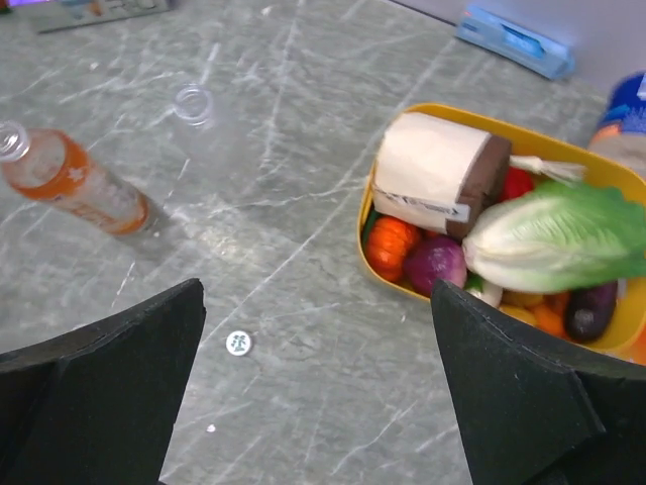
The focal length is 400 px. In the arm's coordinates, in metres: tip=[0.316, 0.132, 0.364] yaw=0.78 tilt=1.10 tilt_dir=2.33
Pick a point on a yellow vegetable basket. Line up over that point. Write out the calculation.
Yellow vegetable basket: pixel (624, 338)
Going straight down, the gripper lands at: (316, 318)
Gap right in the picture: about 0.313 m
Gap up in the picture: about -0.022 m
Picture right, in the arm's axes = (cos(yaw), sin(yaw)) = (cos(0.78), sin(0.78)) = (0.711, 0.703)
Picture up, in the arm's axes = (-sin(yaw), cos(yaw)) = (-0.703, 0.711)
Move = gap right * picture right + gap up * picture up = 0.313 * (0.711, 0.703) + (-0.022) * (-0.703, 0.711) = (0.238, 0.204) m
Goal = tip + move = (0.316, 0.132) + (0.238, 0.204) = (0.554, 0.336) m
Distance to move = sqrt(0.238^2 + 0.204^2) = 0.313 m
Already lined up (within 0.02 m)? 0.313 >= 0.02, so no
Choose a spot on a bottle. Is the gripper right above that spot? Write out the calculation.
Bottle: pixel (45, 167)
Going straight down, the gripper lands at: (316, 318)
Gap right in the picture: about -0.223 m
Gap up in the picture: about 0.115 m
Picture right, in the arm's axes = (cos(yaw), sin(yaw)) = (cos(0.78), sin(0.78)) = (0.711, 0.703)
Picture up, in the arm's axes = (-sin(yaw), cos(yaw)) = (-0.703, 0.711)
Move = gap right * picture right + gap up * picture up = -0.223 * (0.711, 0.703) + 0.115 * (-0.703, 0.711) = (-0.239, -0.075) m
Goal = tip + move = (0.316, 0.132) + (-0.239, -0.075) = (0.077, 0.057) m
Distance to move = sqrt((-0.239)^2 + (-0.075)^2) = 0.250 m
Lined up (within 0.02 m)? 0.250 >= 0.02, so no
